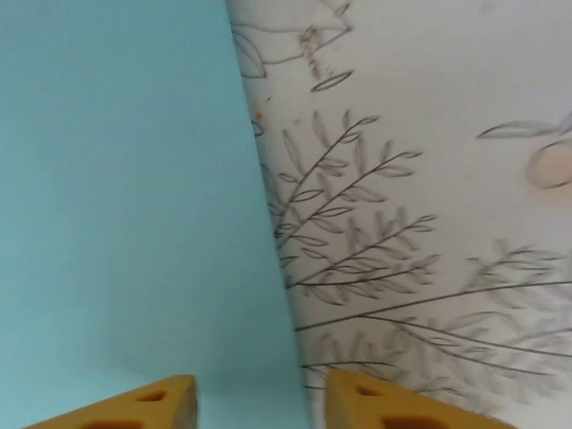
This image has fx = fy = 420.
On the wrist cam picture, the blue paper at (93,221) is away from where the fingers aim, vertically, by 3.2 cm up.
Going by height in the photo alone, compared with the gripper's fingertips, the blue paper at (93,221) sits higher.
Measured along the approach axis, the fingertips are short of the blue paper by 2.2 cm.
